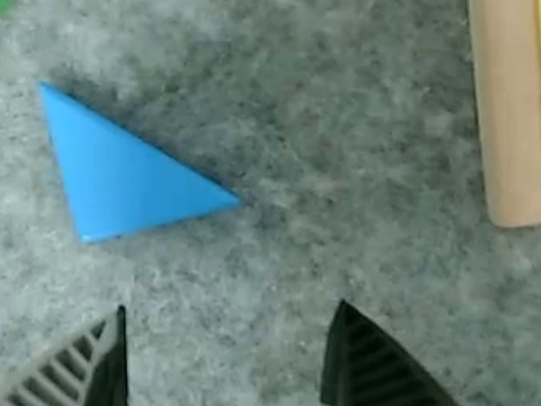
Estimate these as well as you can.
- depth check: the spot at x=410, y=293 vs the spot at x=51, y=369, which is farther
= spot at x=410, y=293
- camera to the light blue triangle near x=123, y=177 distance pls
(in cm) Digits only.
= 13.9
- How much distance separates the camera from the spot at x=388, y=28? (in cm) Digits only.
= 14.6
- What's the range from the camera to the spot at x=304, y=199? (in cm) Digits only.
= 15.0
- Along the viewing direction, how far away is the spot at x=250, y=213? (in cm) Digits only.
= 14.9
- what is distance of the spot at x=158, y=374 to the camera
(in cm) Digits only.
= 15.3
